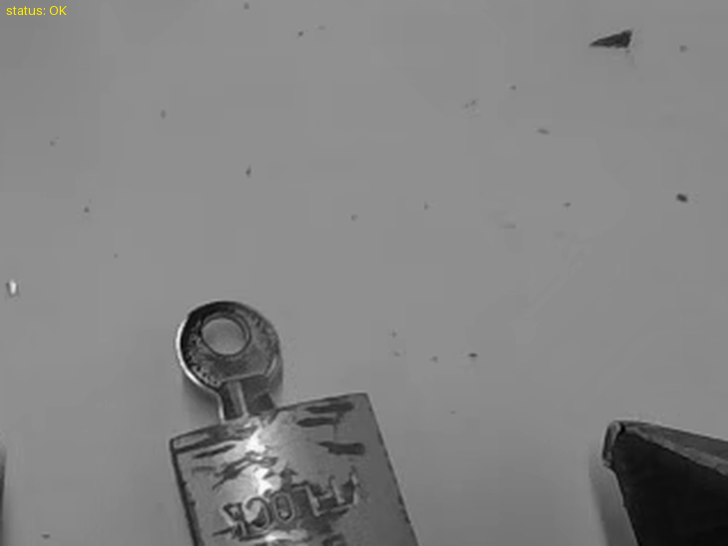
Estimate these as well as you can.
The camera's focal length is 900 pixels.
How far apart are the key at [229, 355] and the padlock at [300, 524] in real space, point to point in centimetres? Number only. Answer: 2.5
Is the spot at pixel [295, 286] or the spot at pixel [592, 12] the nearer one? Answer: spot at pixel [295, 286]
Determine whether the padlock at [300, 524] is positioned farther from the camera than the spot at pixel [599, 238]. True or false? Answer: False.
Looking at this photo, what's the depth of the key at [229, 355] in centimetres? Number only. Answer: 11.1
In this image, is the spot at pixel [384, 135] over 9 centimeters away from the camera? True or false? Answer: True.
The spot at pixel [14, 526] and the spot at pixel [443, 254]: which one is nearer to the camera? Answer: spot at pixel [14, 526]
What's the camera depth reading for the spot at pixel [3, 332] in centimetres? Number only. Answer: 11.1
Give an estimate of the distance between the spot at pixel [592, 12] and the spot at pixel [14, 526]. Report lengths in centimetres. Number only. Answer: 12.2
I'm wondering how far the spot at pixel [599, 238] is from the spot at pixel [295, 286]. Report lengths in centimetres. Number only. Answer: 4.4
